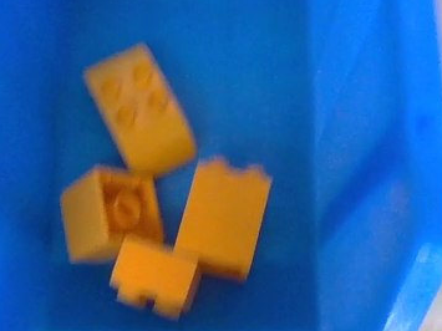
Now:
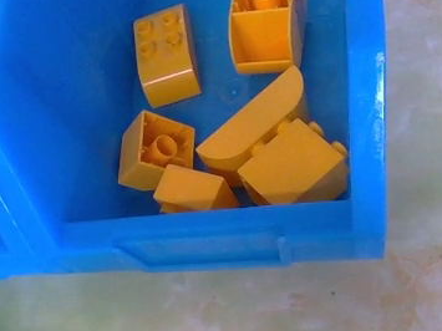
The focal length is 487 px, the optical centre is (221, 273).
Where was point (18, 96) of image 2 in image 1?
out of view
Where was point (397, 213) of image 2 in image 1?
hidden
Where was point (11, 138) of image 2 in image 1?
out of view
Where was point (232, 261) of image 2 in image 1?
out of view
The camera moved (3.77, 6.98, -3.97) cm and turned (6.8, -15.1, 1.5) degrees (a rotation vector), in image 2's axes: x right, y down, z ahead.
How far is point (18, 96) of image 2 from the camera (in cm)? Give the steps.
Match in image 1: out of view, so can't triangulate
Depth: about 19.5 cm
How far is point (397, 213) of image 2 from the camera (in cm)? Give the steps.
Match in image 1: hidden, so can't triangulate
Depth: about 23.7 cm
